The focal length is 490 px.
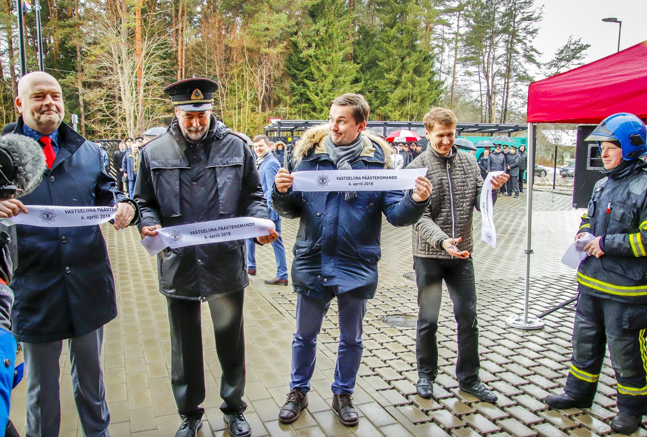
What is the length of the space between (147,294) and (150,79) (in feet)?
86.4

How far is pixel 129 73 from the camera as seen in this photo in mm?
28047

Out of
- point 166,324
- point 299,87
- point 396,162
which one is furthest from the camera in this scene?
point 299,87

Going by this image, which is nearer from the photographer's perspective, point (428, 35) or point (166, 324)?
point (166, 324)

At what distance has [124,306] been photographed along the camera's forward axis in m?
6.16

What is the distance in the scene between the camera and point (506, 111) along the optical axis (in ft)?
150

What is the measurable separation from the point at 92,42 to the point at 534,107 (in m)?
31.9

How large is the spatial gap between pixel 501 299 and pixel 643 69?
131 inches

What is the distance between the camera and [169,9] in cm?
3519

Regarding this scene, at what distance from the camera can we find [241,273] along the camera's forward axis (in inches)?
130

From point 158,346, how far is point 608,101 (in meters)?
5.01

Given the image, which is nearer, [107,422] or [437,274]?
[107,422]

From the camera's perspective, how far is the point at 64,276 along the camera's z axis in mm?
2701

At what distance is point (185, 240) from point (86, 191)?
0.63 m

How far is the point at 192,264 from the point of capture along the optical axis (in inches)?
123

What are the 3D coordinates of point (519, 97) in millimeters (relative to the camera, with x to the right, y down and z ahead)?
(17821, -11007, 44781)

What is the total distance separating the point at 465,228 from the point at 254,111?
3697 cm

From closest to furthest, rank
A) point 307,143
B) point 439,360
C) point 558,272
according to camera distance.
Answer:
point 307,143
point 439,360
point 558,272

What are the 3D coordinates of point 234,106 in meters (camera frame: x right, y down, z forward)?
(-6.92, -8.73, 38.47)

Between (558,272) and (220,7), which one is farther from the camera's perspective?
(220,7)

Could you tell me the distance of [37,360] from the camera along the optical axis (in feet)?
8.95

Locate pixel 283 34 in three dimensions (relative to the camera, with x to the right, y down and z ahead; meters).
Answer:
(-3.12, -14.44, 38.69)

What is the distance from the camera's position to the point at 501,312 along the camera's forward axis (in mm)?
6094
